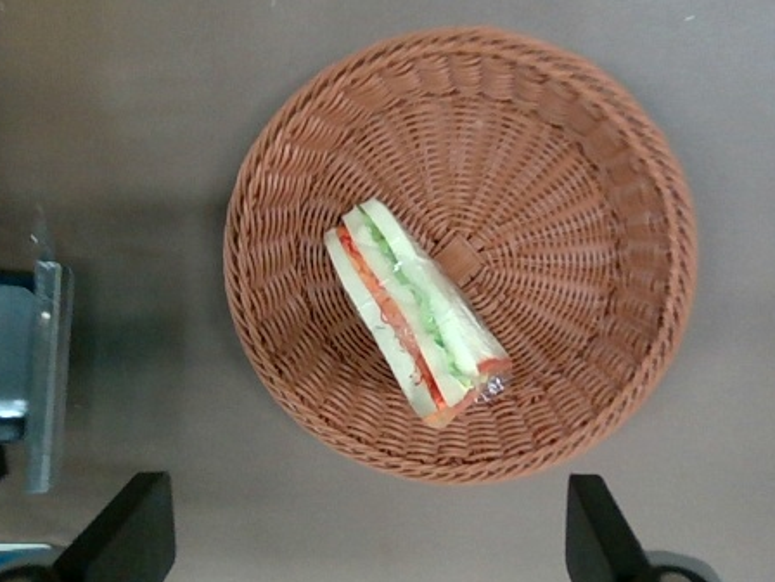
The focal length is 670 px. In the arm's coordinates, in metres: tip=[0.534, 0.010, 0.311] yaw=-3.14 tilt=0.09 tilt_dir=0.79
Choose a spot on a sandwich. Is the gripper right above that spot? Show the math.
Sandwich: at (448, 364)
Going straight down, the gripper lands at: (428, 259)
Error right in the picture ≈ 0.014 m
Error up in the picture ≈ -0.049 m
Picture right, in the arm's axes = (cos(yaw), sin(yaw)) = (cos(-3.14), sin(-3.14)) = (-1.000, -0.002)
Picture up, in the arm's axes = (-sin(yaw), cos(yaw)) = (0.002, -1.000)
Move = error right × picture right + error up × picture up = 0.014 × (-1.000, -0.002) + (-0.049) × (0.002, -1.000) = (-0.014, 0.049) m
Target = tip + move = (0.534, 0.010) + (-0.014, 0.049) = (0.520, 0.059) m
Length of the move = √((-0.014)² + 0.049²) = 0.051 m
Lined up (within 0.02 m)? 0.051 ≥ 0.02, so no
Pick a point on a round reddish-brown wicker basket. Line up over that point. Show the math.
Round reddish-brown wicker basket: at (511, 155)
Going straight down, the gripper lands at: (428, 259)
Error right in the picture ≈ 0.052 m
Error up in the picture ≈ 0.061 m
Picture right, in the arm's axes = (cos(yaw), sin(yaw)) = (cos(-3.14), sin(-3.14)) = (-1.000, -0.002)
Picture up, in the arm's axes = (-sin(yaw), cos(yaw)) = (0.002, -1.000)
Move = error right × picture right + error up × picture up = 0.052 × (-1.000, -0.002) + 0.061 × (0.002, -1.000) = (-0.052, -0.061) m
Target = tip + move = (0.534, 0.010) + (-0.052, -0.061) = (0.482, -0.051) m
Length of the move = √((-0.052)² + (-0.061)²) = 0.080 m
Already lined up (within 0.02 m)? 0.080 ≥ 0.02, so no
